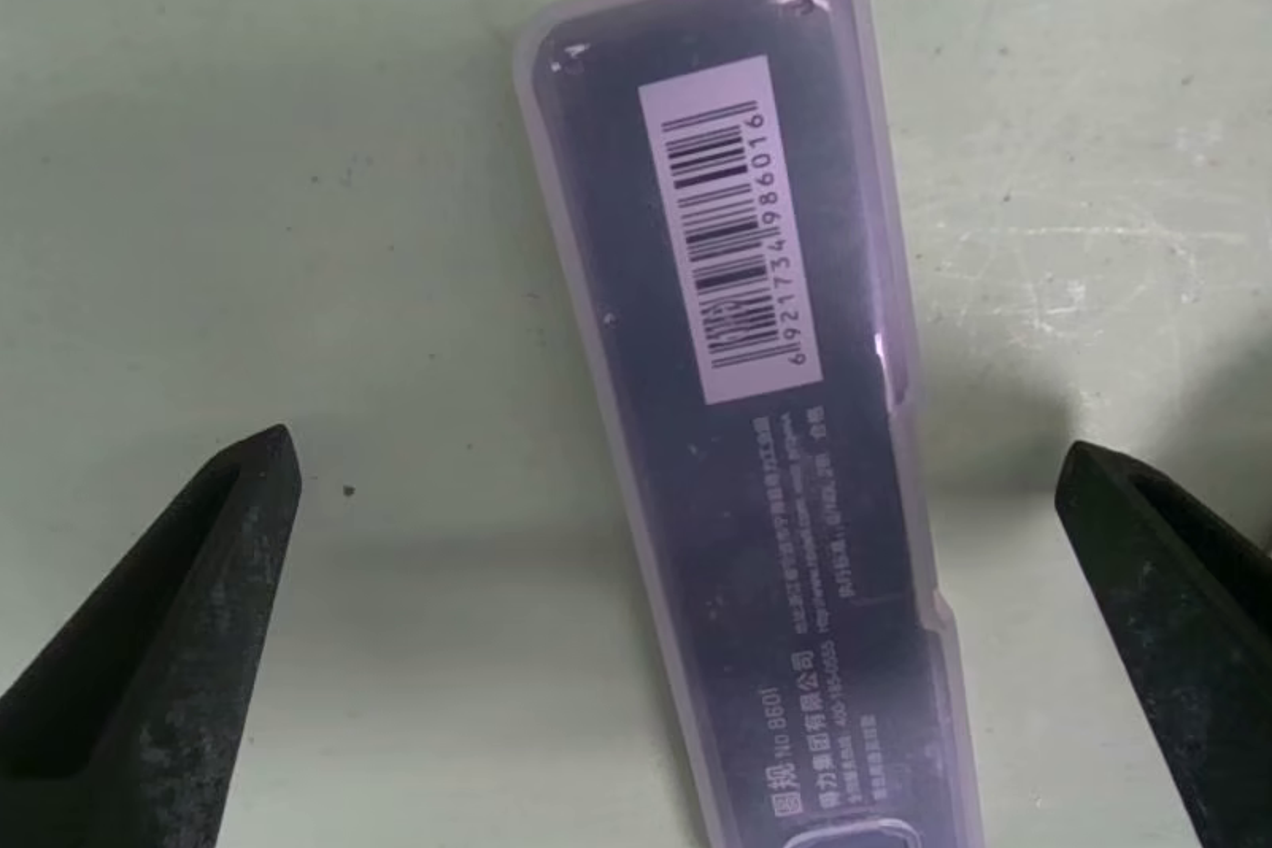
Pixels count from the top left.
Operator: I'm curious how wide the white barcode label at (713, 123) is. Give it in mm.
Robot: 13 mm
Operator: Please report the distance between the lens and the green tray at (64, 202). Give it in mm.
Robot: 122 mm
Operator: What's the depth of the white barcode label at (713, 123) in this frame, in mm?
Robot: 103 mm
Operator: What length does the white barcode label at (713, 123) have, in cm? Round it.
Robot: 3 cm
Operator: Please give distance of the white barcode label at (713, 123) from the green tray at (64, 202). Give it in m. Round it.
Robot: 0.08 m
